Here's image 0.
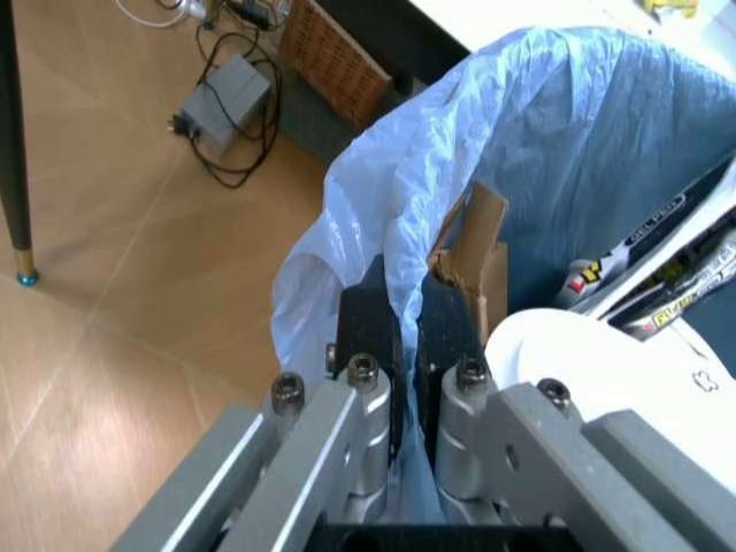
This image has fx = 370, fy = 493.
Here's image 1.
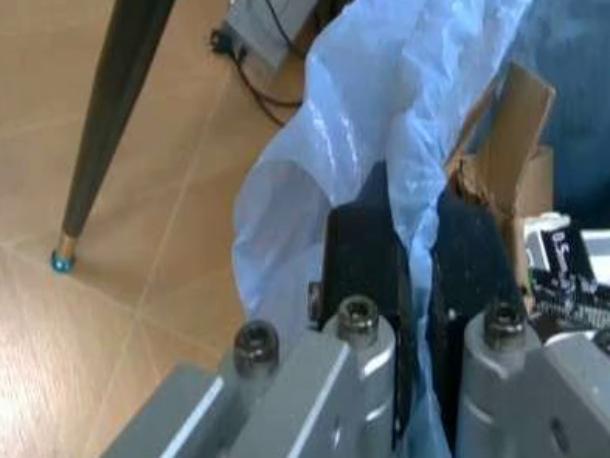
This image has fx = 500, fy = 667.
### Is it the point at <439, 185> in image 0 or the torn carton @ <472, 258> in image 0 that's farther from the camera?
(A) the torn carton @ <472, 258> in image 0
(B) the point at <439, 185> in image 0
(A)

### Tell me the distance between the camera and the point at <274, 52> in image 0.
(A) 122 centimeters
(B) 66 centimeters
(A)

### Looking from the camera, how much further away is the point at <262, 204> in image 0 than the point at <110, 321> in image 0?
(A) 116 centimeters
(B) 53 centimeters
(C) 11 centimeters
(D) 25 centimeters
(D)

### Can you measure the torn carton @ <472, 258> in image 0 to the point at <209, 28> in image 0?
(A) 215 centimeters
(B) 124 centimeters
(B)

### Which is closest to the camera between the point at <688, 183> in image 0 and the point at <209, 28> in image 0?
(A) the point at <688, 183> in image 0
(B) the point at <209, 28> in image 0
(A)

